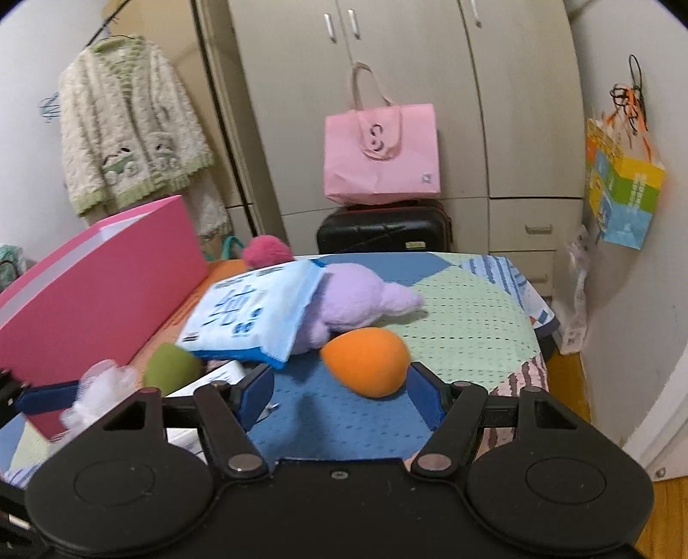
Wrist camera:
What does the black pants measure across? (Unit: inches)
I'd need a view that shows the black pants, and this one doesn't.
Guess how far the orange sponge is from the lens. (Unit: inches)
About 6.6 in from the camera.
